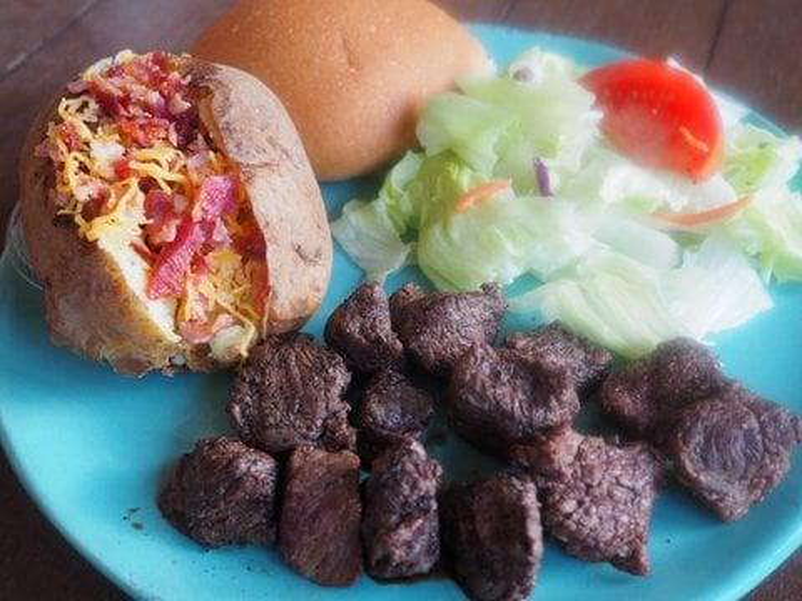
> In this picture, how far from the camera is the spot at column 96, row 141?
46.0 cm
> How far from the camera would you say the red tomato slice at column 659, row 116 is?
54.0 cm
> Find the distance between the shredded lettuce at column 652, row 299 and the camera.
49.2 cm
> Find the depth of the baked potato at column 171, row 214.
45.0 cm
